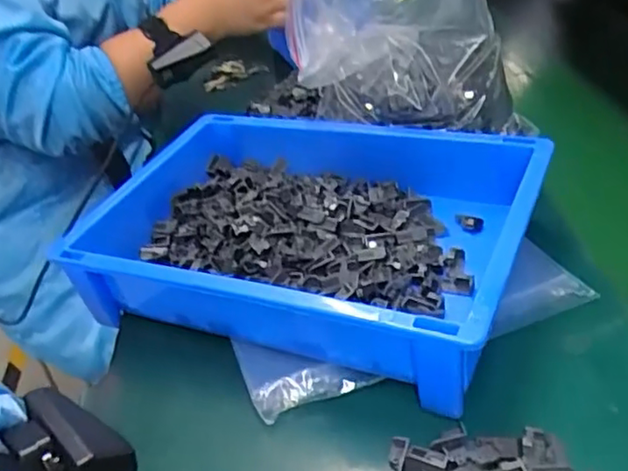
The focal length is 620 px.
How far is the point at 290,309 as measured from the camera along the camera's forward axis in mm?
355

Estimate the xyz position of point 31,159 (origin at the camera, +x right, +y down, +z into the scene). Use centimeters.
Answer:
(-35.6, -9.6, 78.9)

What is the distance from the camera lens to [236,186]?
1.699 feet

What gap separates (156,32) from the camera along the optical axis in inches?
27.29

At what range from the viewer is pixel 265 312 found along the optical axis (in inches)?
14.51

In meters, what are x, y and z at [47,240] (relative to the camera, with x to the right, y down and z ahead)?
(-0.335, 0.006, 0.785)

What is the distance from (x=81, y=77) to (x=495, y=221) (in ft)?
1.52

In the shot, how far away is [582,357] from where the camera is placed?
37.1 centimetres

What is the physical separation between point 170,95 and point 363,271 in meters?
0.47

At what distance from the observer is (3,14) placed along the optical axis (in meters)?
0.64

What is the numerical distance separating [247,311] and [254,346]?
0.152 ft

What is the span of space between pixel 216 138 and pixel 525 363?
33.4cm

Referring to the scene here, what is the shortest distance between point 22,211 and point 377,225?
1.740 ft

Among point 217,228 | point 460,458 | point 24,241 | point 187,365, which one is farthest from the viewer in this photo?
point 24,241

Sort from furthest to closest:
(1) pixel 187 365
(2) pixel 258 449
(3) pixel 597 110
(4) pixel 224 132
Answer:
(3) pixel 597 110 → (4) pixel 224 132 → (1) pixel 187 365 → (2) pixel 258 449

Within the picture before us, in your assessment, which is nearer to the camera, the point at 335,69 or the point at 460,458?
the point at 460,458

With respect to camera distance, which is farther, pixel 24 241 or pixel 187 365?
pixel 24 241

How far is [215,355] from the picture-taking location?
42.1 centimetres

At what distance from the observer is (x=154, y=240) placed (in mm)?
510

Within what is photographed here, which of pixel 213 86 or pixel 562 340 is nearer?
pixel 562 340

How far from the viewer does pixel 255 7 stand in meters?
0.76

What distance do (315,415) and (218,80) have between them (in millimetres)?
564

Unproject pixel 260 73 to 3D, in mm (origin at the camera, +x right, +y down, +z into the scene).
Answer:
(-71, -216, 832)
